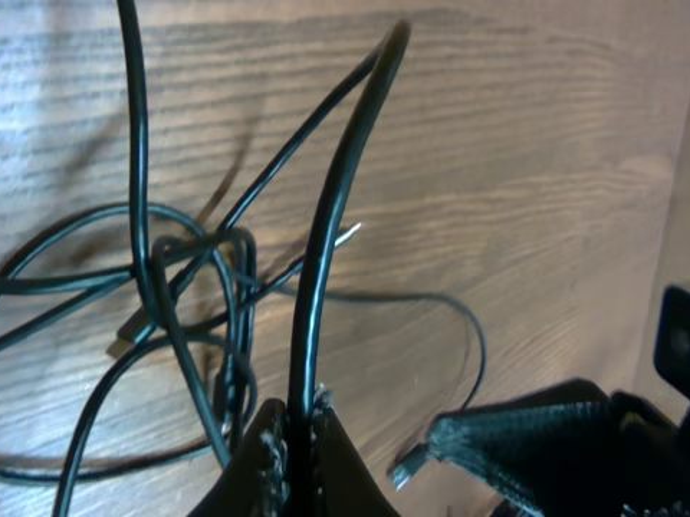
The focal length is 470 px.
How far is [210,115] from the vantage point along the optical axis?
0.668ft

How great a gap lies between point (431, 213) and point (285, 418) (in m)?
0.269

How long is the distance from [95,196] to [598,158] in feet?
1.693

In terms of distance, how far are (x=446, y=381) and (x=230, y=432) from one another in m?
0.214

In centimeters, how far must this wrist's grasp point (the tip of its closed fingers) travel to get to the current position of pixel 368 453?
27.1

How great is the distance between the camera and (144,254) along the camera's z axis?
191mm

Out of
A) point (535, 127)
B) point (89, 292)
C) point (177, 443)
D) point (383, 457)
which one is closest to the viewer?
point (89, 292)

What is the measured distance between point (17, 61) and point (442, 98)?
245 mm

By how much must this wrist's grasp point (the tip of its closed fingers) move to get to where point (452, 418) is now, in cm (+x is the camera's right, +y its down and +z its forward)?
(5.4, 3.3, 10.5)

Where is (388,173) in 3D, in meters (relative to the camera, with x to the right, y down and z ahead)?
(0.027, -0.053, 0.295)

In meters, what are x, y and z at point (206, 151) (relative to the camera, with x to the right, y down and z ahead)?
(-0.063, -0.048, 0.206)

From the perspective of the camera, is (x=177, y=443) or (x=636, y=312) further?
(x=636, y=312)

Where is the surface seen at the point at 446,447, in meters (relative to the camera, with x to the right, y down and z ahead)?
(0.043, 0.081, 0.203)

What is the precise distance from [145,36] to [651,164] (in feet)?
2.267

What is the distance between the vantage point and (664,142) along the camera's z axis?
684 millimetres

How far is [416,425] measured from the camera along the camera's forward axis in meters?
0.380

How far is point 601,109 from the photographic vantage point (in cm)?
50.5

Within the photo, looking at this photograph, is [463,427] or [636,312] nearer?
[463,427]

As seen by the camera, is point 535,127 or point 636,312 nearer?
point 535,127

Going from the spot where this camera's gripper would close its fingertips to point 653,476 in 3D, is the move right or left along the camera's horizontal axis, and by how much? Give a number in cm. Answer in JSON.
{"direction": "right", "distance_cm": 12.8}

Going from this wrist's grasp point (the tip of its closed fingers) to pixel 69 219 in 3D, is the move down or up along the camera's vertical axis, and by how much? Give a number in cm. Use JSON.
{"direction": "up", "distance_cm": 4.9}

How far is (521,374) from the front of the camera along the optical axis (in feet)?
1.655

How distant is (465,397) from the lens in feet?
1.403

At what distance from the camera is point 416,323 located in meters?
0.349

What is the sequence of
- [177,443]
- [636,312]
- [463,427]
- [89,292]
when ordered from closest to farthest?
[89,292] → [463,427] → [177,443] → [636,312]

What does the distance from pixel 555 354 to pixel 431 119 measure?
1.211 ft

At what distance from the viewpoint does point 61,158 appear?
0.165 meters
